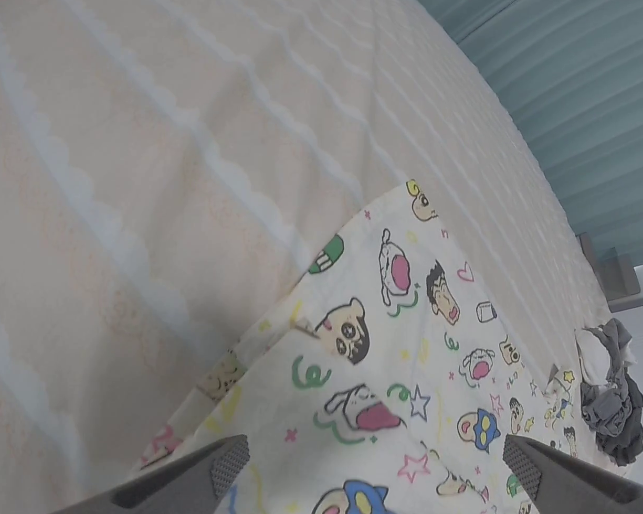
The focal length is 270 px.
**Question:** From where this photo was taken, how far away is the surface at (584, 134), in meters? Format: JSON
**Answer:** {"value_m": 0.897}

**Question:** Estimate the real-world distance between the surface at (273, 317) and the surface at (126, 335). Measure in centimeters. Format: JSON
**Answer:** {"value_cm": 7.5}

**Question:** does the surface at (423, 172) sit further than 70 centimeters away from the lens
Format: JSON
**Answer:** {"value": false}

